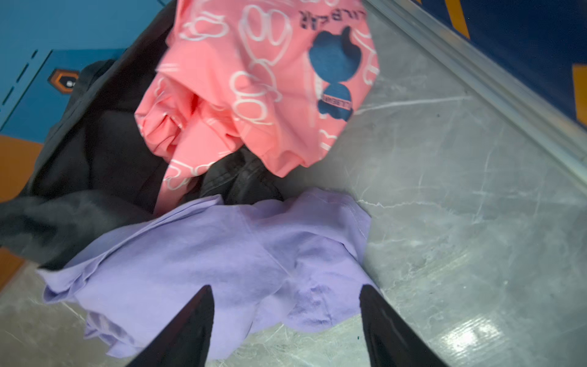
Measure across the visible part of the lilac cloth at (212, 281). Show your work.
Physical size ~ 13.8 cm
Edge pixels: (190, 202), (233, 351)
Size in the image = sqrt((233 - 190)**2 + (351 - 202)**2) = 155 px
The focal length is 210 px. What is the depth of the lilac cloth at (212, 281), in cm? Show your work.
Distance = focal length * physical size / size in the image = 210 * 13.8 / 155 = 18.7 cm
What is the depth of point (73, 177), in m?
0.238
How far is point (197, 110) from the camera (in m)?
0.203
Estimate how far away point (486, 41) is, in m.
0.249
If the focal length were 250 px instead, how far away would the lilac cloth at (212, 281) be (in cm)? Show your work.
Distance = focal length * physical size / size in the image = 250 * 13.8 / 155 = 22.3 cm
